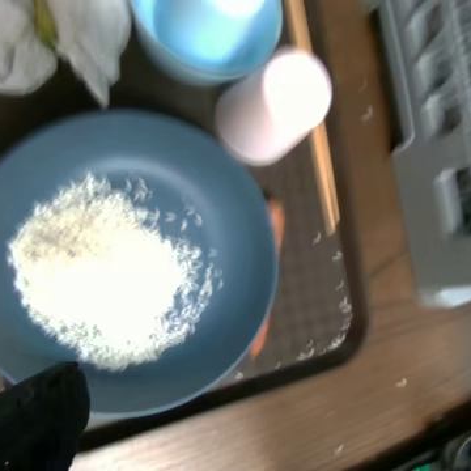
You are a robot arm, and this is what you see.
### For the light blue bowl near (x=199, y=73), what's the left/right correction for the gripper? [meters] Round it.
left: 0.07 m

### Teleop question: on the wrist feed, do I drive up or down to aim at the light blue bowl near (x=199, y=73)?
up

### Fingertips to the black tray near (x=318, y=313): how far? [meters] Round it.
roughly 0.30 m

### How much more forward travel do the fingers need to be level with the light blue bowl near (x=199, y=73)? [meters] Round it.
roughly 0.28 m

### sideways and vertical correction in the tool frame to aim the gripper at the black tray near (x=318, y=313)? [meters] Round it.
right: 0.03 m; down: 0.17 m

